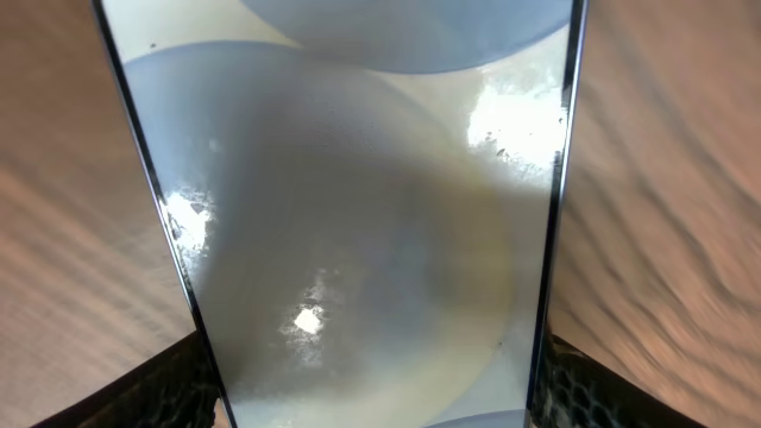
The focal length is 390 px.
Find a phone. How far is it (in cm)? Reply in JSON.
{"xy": [350, 124], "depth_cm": 6.9}
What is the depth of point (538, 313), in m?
0.085
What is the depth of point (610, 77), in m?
0.070
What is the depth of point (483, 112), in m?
0.070
